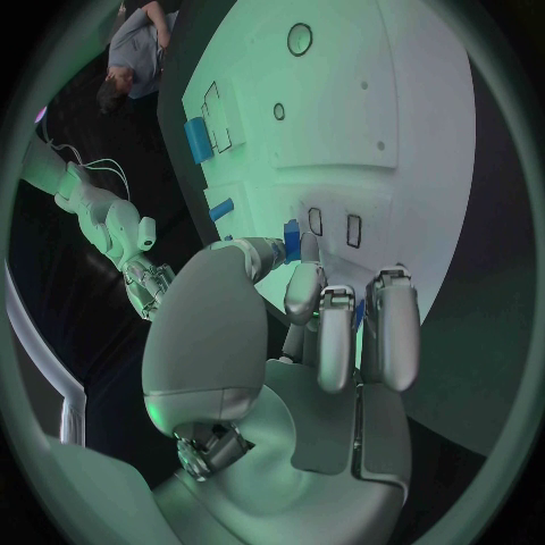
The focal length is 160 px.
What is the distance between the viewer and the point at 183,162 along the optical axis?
0.329m

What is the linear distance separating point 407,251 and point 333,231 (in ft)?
0.206

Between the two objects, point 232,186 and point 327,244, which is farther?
point 232,186

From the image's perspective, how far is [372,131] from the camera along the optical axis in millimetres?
66

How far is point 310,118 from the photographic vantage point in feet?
0.291

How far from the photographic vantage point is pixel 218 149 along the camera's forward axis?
163 mm

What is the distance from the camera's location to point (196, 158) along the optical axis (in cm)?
19.3

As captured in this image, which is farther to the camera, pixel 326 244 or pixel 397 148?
pixel 326 244

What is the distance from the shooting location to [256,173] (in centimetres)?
16.9

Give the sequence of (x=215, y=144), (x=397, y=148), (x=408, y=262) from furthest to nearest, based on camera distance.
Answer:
(x=215, y=144) → (x=408, y=262) → (x=397, y=148)

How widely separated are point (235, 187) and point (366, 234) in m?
0.170

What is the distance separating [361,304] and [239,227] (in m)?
0.200

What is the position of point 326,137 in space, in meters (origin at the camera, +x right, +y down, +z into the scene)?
(0.036, -0.075, 0.089)

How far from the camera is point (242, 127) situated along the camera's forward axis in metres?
0.143

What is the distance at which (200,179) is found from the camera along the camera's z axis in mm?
301

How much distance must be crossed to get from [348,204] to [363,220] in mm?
15

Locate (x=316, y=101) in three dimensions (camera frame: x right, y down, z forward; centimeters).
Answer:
(2.9, -9.4, 7.9)

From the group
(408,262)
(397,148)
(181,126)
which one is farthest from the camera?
(181,126)

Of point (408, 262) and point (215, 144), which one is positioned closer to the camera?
point (408, 262)

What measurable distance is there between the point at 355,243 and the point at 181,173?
48.7 centimetres

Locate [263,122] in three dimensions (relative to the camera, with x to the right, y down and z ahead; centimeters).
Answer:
(-1.0, -11.0, 11.6)

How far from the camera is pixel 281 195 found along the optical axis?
15.4 centimetres
